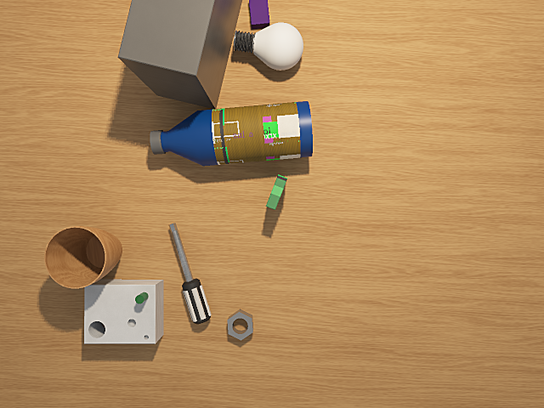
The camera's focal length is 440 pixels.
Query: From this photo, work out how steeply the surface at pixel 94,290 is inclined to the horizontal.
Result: 0 deg
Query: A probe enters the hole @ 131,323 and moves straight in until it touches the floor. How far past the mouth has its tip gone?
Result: 8 mm
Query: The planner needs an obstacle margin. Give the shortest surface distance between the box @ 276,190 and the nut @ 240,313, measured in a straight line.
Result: 140 mm
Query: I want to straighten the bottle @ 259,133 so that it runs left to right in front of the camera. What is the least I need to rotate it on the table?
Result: 5 deg
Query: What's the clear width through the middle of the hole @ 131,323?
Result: 10 mm
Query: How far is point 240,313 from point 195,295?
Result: 63 mm
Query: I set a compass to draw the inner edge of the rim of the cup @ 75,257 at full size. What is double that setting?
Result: 68 mm
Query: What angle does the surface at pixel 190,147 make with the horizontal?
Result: 40 deg
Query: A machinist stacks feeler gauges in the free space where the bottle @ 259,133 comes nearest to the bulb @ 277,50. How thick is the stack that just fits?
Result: 46 mm
